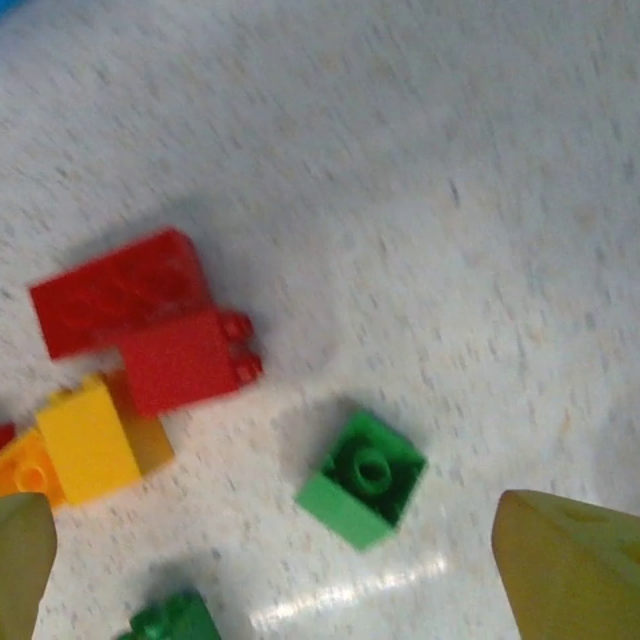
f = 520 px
What forward distance along the approach axis separates the fingertips from the square green brick at column 362, row 478 (mm)? A rough figure will do. Format: JSON Answer: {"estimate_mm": 73}
Can you confirm the square green brick at column 362, row 478 lies to the right of the end effector? Format: JSON Answer: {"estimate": true}
